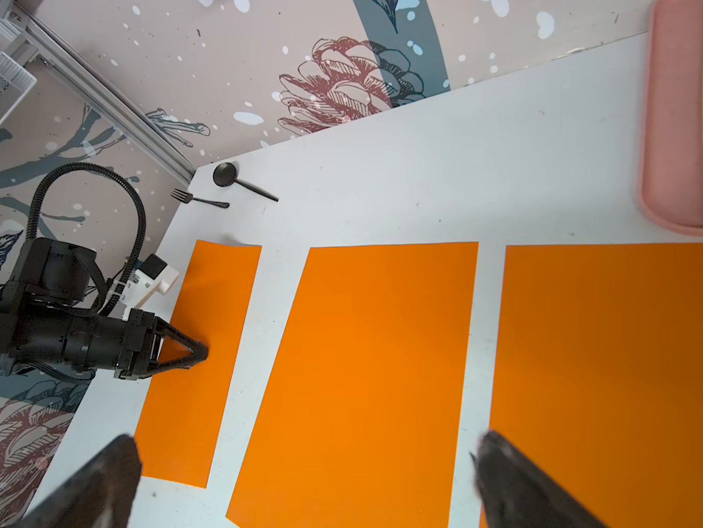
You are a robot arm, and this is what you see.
I need the actual distance from the fork at pixel (x=189, y=197) to the spoon at pixel (x=224, y=174), not the on-screen one.
Options: 5.8 cm | 12.3 cm
=> 12.3 cm
Which is at less depth: the fork at pixel (x=189, y=197) or the spot at (x=277, y=159)?
Options: the spot at (x=277, y=159) | the fork at pixel (x=189, y=197)
=> the spot at (x=277, y=159)
How long would a straight line from the spot at (x=560, y=411) to the spot at (x=277, y=159) be?
Options: 83.4 cm | 52.0 cm
=> 52.0 cm
